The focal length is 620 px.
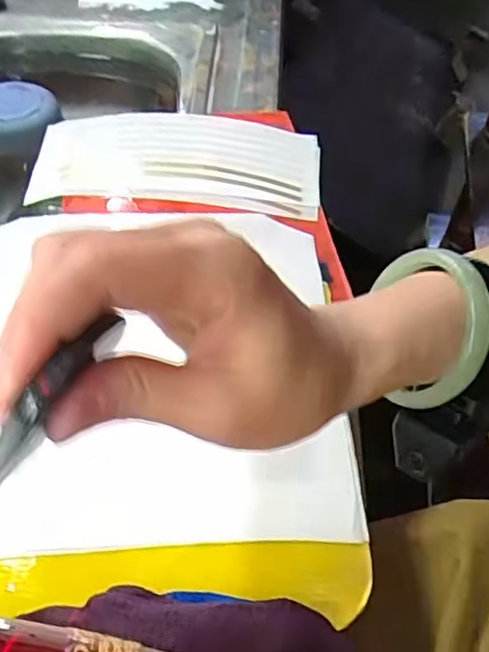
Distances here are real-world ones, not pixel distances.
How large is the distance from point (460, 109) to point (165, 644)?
1.99 meters

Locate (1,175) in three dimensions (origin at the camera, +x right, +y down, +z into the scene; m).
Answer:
(-0.260, -0.161, 0.654)

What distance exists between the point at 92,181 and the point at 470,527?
0.41 m

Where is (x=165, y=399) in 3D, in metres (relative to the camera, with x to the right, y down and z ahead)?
(-0.024, 0.023, 0.190)

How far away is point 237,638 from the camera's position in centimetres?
27.1

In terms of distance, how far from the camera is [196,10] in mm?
773

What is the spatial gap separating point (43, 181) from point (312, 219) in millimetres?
236

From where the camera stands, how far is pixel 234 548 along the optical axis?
331 mm

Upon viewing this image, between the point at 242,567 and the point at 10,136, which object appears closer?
the point at 242,567

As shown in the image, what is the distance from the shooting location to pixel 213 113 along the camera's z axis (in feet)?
2.00

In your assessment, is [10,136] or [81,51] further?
[81,51]

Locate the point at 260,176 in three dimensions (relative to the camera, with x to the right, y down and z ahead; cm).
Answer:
(1.3, -13.1, 54.6)

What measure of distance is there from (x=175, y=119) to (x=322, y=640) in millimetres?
473

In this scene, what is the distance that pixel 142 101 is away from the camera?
0.78 m

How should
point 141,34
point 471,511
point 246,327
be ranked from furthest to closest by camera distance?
1. point 141,34
2. point 471,511
3. point 246,327

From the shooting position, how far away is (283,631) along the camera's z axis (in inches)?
11.02

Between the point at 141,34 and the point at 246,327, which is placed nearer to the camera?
the point at 246,327

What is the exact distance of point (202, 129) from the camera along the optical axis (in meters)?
0.59

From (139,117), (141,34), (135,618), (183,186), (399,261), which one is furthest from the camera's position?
(141,34)

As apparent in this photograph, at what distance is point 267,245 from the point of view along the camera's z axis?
1.687ft

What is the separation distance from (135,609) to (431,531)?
0.23 m

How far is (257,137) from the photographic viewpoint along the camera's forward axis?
58.5 cm

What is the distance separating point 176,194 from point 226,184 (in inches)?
1.80
